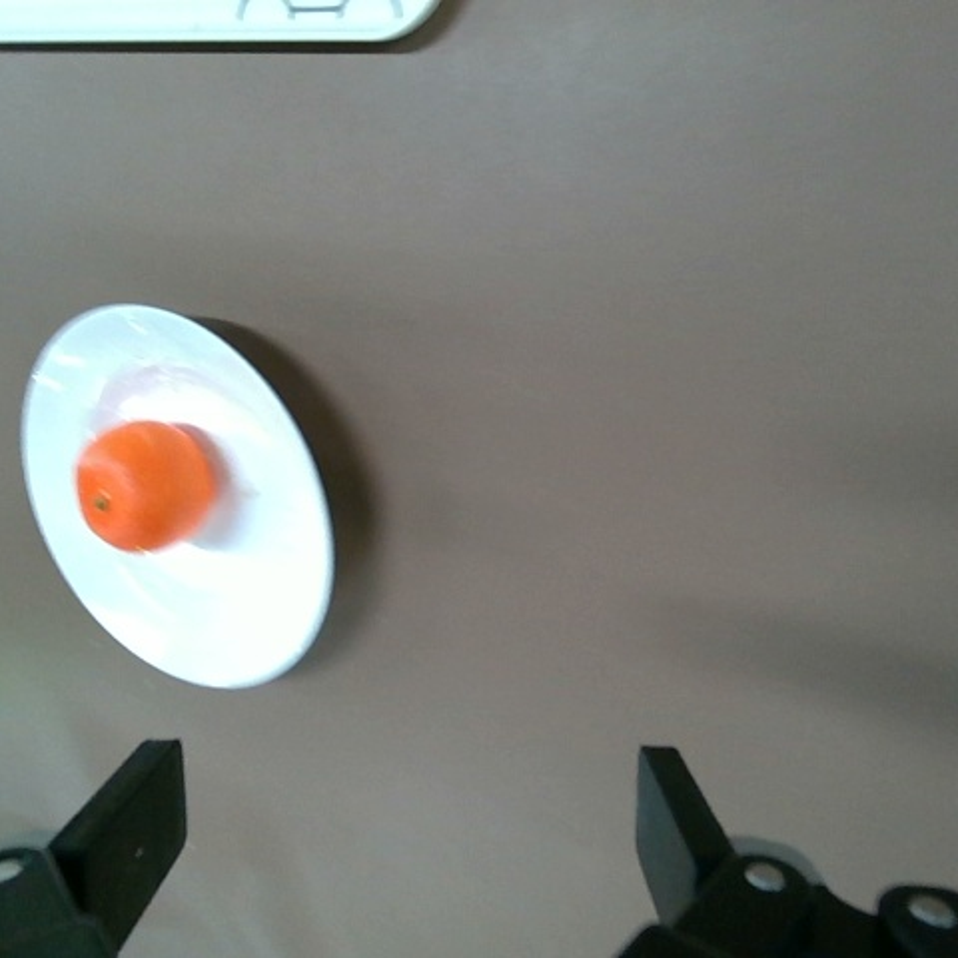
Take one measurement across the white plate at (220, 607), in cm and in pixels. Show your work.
True size ≈ 22.5 cm
Edge pixels: (86, 313), (268, 679)
Size in the image = √((268 − 86)² + (679 − 313)²) = 409 px
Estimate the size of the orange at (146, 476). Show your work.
True size ≈ 7.0 cm
Edge pixels: (146, 422), (146, 549)
Size in the image = 549 − 422 = 127 px
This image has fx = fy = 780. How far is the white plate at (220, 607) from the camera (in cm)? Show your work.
Depth = focal length × true size / size in the image = 780 × 22.5 / 409 = 42.9 cm
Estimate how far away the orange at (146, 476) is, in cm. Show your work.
Depth = focal length × true size / size in the image = 780 × 7.0 / 127 = 43.0 cm
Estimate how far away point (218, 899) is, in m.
0.58
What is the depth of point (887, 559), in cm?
31.4
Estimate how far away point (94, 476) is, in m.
0.41
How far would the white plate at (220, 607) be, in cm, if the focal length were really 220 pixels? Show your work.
Depth = focal length × true size / size in the image = 220 × 22.5 / 409 = 12.1 cm
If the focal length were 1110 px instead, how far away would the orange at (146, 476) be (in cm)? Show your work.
Depth = focal length × true size / size in the image = 1110 × 7.0 / 127 = 61.2 cm
